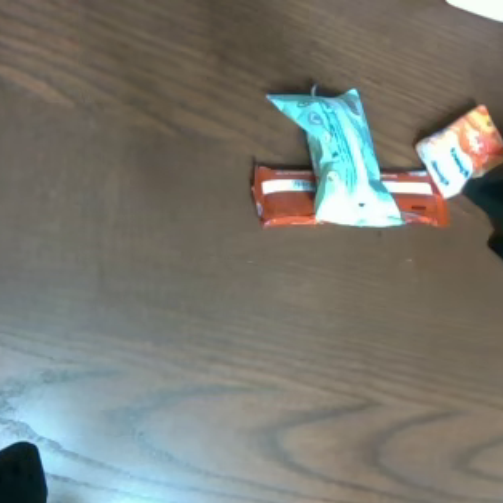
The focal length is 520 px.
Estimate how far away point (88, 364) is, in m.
0.377
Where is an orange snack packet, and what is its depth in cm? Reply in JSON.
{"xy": [281, 186], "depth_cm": 40.2}
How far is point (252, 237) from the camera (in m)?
0.415
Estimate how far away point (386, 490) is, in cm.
45.6
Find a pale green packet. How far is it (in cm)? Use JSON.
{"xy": [356, 202], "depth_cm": 37.8}
